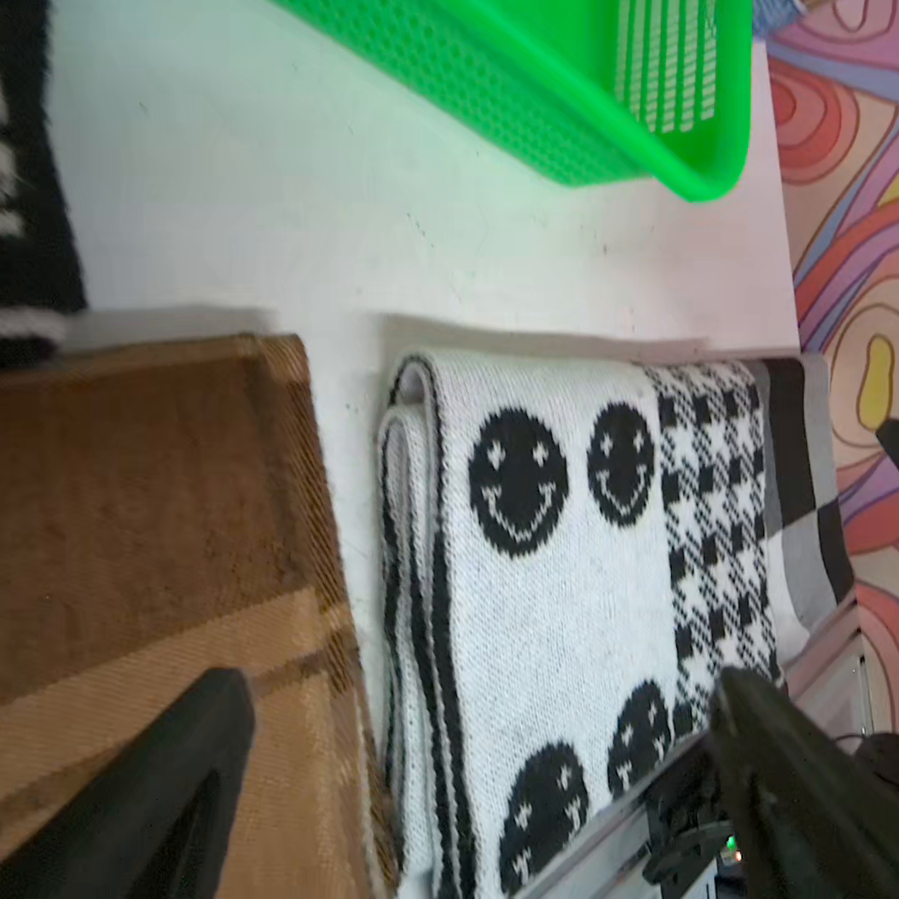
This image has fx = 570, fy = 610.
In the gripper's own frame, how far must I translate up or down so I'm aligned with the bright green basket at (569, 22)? 4.5 inches up
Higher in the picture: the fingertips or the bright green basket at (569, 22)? the bright green basket at (569, 22)
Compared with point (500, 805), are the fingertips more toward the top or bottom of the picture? top
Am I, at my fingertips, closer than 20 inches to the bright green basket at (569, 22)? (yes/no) yes
